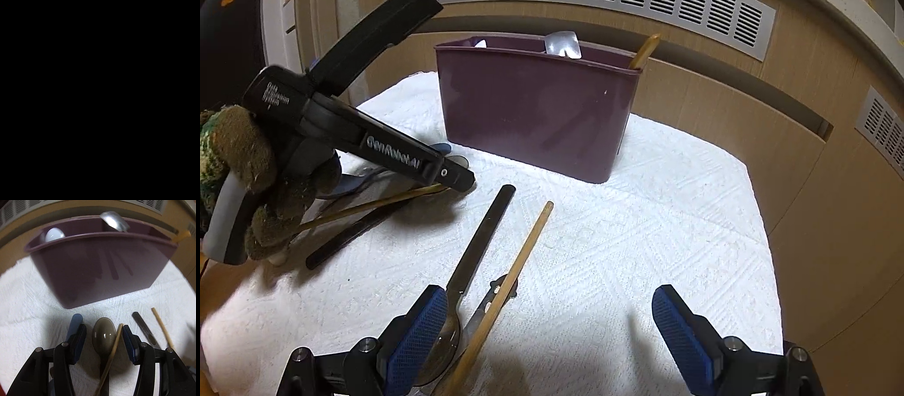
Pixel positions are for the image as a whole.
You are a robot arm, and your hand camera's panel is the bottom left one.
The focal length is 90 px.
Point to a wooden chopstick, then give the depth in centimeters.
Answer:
[114,348], 10.1 centimeters

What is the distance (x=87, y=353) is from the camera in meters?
0.106

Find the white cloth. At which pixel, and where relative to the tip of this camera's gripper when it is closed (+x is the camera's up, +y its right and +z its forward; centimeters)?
(28, 305), offset (2.8, -13.6, 0.5)

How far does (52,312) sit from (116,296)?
0.343 feet

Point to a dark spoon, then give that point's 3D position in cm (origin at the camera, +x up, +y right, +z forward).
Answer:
[104,334], at (-4.3, 0.7, 10.4)

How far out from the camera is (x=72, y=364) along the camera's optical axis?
0.060 meters

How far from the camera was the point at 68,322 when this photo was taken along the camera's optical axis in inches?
4.97

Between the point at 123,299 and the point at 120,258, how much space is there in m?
0.084

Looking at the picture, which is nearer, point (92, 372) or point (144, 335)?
point (92, 372)

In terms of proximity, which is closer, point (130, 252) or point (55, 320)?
point (130, 252)

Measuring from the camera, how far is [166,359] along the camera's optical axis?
0.047m

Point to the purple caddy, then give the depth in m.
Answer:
[100, 268], 0.081 m

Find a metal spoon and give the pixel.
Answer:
[115,221]

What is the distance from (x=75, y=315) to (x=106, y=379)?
9.8 cm

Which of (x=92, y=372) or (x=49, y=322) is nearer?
(x=92, y=372)

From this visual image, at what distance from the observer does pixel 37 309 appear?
0.132 meters

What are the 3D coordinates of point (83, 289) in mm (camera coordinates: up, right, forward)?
(10, -17, 101)

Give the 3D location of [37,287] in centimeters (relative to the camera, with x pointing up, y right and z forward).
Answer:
(2.2, -12.0, 15.4)

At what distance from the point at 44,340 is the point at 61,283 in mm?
92

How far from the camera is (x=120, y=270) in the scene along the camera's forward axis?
91 millimetres

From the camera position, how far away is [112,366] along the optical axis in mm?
98

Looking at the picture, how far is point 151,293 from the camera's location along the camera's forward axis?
0.513 ft
